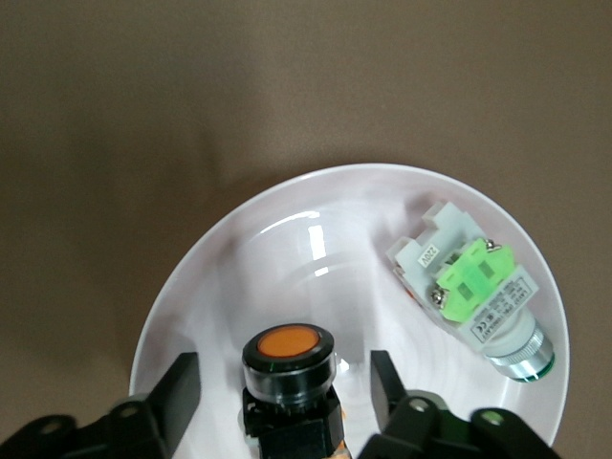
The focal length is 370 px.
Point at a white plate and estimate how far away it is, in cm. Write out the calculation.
Location: (296, 255)
Edges: (148, 315), (561, 305)
Size in pixels = sqrt((561 - 148)^2 + (315 - 305)^2) = 413 px
Actual size ≈ 16.6 cm
Distance from the camera = focal length * actual size / size in pixels = 370 * 16.6 / 413 = 14.9 cm
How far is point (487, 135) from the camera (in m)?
0.17
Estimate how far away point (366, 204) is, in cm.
15.3
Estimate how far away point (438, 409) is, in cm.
10.8
